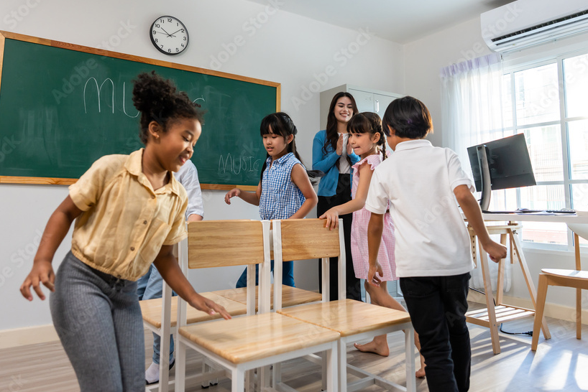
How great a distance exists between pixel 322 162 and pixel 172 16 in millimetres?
1702

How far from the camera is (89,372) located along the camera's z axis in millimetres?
977

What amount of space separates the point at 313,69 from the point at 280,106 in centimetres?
57

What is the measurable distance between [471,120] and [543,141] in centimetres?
64

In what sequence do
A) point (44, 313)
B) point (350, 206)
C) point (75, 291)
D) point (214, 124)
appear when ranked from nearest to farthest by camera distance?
point (75, 291) → point (350, 206) → point (44, 313) → point (214, 124)

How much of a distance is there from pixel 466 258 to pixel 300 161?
993 millimetres

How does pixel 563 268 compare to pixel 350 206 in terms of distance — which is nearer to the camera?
pixel 350 206

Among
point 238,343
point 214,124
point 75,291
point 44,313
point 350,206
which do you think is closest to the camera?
point 75,291

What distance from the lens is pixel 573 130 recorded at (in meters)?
3.47

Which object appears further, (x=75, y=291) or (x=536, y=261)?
(x=536, y=261)

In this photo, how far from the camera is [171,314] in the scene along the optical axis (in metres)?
1.53

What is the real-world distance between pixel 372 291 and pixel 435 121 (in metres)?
2.84

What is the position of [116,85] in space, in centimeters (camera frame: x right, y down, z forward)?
(-128, -80, 292)

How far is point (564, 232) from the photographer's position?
3.55m

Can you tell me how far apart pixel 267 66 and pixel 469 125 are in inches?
80.1

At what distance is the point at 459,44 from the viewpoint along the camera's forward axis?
4205mm

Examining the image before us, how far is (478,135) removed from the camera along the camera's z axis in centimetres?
397

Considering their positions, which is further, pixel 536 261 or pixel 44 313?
pixel 536 261

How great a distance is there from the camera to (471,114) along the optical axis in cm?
400

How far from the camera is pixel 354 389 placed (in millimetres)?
1777

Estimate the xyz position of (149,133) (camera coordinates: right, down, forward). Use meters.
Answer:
(-0.39, -0.17, 1.11)

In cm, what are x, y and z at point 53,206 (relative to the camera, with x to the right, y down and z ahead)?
(-161, 7, 273)

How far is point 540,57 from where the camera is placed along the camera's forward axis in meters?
3.66
